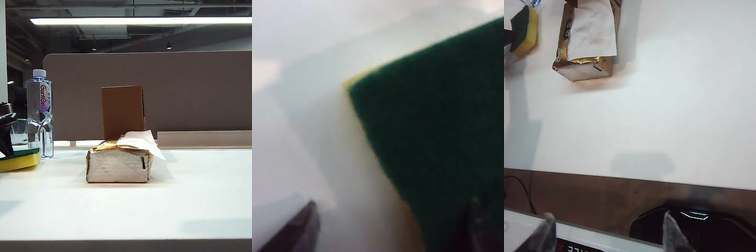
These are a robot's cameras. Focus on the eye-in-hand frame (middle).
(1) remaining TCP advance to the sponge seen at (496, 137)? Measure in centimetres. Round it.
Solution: 2 centimeters forward.
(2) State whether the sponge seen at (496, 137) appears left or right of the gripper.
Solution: For the sponge seen at (496, 137), it's right.
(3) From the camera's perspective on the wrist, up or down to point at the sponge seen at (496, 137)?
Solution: Up, as the camera sees it.
